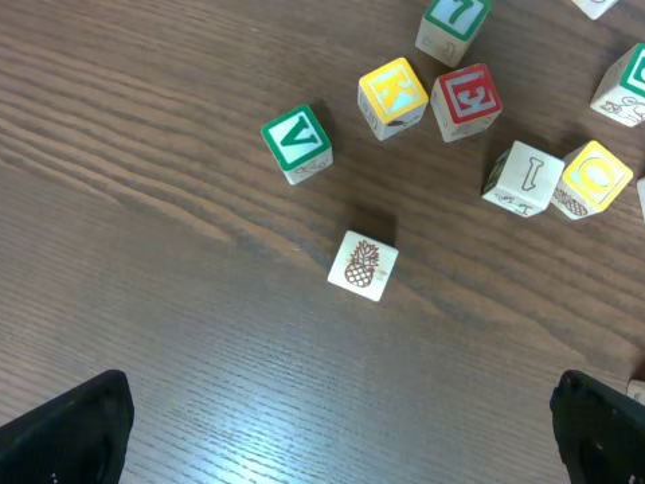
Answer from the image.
The real-world distance between the spot at pixel (332, 235) and the spot at pixel (613, 273) is approximately 170 mm.
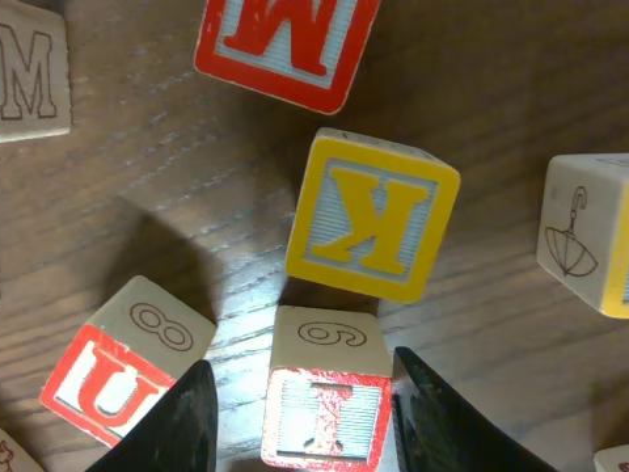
The real-world distance between the spot at pixel (109, 100) and the spot at pixel (625, 58) is approximately 132 mm.
